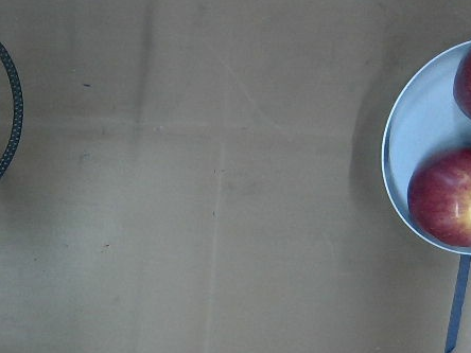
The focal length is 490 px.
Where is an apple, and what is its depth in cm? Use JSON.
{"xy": [465, 194], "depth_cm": 37.0}
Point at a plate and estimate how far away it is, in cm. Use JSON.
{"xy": [426, 123], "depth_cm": 42.3}
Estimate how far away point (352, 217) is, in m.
0.440
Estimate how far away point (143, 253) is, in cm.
44.4
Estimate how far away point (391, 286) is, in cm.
45.2
